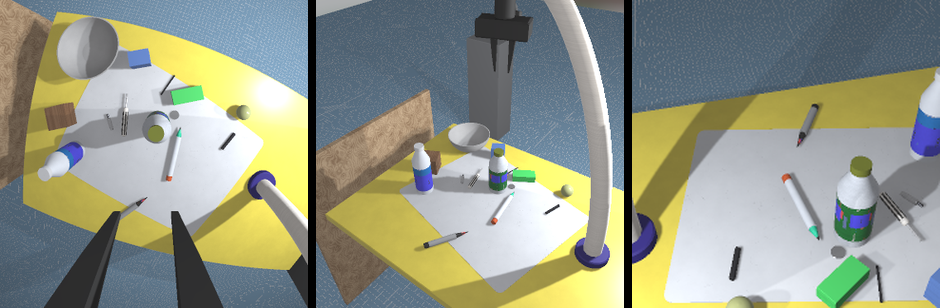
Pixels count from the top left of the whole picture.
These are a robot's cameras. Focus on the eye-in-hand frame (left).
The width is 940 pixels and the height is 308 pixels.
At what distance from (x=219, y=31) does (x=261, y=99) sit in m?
0.786

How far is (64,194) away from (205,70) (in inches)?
21.53

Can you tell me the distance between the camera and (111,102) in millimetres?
512

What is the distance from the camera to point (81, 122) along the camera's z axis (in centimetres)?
53.0

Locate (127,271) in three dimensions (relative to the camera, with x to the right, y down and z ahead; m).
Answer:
(-0.231, 1.011, 1.569)

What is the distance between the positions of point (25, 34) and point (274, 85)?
0.783 meters

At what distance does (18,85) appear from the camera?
1.927 ft

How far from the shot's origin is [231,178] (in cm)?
55.9

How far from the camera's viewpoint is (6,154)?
0.638 m

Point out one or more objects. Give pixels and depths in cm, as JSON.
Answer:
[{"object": "block", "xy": [187, 95], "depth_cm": 47.6}, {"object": "screwdriver", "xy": [124, 119], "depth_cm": 51.0}, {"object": "bottle", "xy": [157, 130], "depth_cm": 37.1}, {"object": "coin", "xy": [174, 114], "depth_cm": 51.3}, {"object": "marker", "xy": [174, 156], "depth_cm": 53.0}]

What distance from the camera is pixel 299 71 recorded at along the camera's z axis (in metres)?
1.046

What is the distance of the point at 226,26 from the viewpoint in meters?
1.007

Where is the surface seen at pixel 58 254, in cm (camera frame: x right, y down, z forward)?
(-86.9, 90.3, 156.4)

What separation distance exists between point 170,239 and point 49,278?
1.879 m

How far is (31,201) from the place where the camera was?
0.616m
